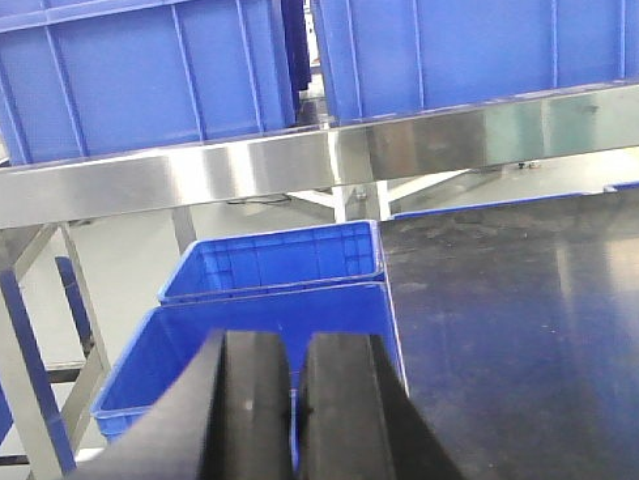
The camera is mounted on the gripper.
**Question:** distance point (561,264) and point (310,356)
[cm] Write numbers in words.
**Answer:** Forty-five centimetres

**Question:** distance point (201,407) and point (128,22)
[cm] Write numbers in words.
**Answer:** Sixty-three centimetres

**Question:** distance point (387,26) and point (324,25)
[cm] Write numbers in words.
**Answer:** Six centimetres

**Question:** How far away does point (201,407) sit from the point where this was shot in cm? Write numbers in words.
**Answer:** Nine centimetres

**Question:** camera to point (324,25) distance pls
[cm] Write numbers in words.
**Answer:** Sixty-six centimetres

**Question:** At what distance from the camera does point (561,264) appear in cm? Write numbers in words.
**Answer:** Fifty-two centimetres

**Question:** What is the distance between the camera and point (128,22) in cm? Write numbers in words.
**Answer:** Sixty-four centimetres

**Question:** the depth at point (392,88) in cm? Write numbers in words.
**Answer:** Sixty-eight centimetres

